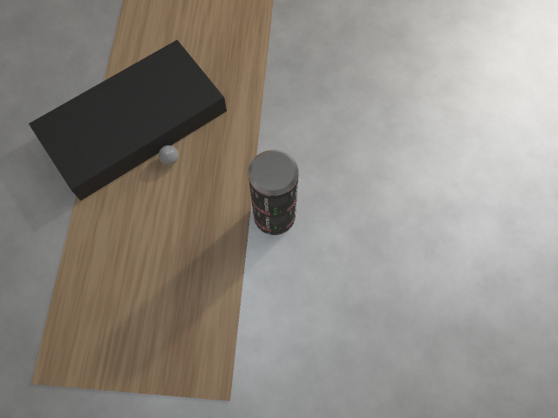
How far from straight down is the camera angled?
22 deg
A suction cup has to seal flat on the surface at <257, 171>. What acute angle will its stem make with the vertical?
0 deg
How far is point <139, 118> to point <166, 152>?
6 cm
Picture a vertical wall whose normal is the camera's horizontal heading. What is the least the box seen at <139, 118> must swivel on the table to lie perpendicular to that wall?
54 deg
